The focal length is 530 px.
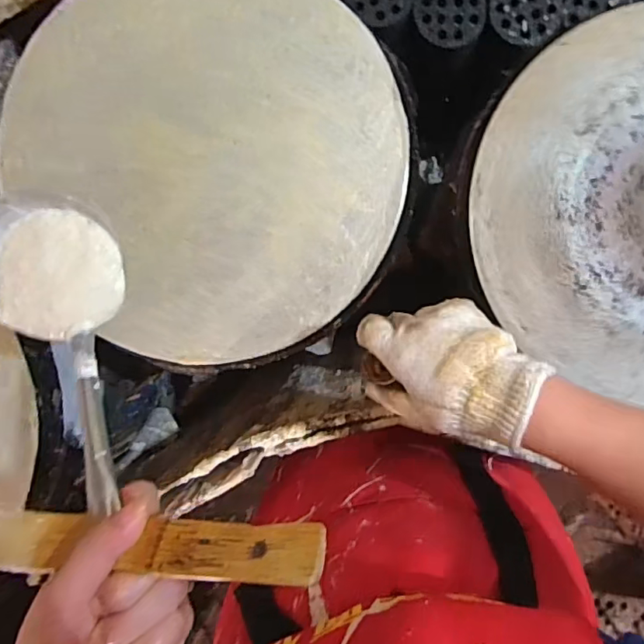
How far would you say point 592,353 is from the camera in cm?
47.0

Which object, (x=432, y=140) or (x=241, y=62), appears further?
(x=432, y=140)

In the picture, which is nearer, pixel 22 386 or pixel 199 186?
pixel 199 186

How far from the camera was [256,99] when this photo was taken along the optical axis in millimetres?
493

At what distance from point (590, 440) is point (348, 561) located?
0.700ft

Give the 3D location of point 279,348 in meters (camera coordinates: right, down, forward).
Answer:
(-0.038, 0.024, 0.523)

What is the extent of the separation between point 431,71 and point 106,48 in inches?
18.67

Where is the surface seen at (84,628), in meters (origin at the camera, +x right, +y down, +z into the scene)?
(-0.111, 0.145, 0.278)

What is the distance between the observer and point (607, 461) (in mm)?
327

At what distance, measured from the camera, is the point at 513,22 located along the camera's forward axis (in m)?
0.673

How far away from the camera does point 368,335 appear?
40.7cm

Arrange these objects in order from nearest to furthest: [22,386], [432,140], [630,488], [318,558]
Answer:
1. [318,558]
2. [630,488]
3. [22,386]
4. [432,140]

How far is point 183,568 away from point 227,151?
14.23 inches

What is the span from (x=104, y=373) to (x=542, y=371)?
550mm

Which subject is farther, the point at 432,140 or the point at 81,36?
the point at 432,140

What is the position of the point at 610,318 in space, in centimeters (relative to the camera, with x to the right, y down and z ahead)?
(27.0, -0.3, 46.3)

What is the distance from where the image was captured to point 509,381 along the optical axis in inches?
13.92

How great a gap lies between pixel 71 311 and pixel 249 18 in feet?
1.022

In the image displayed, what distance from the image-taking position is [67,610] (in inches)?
10.82

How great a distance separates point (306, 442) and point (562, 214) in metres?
0.367

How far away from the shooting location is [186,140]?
50.5 cm

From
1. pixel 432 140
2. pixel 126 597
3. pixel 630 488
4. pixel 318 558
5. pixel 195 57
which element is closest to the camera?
pixel 318 558

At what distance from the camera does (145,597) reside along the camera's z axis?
0.930 feet
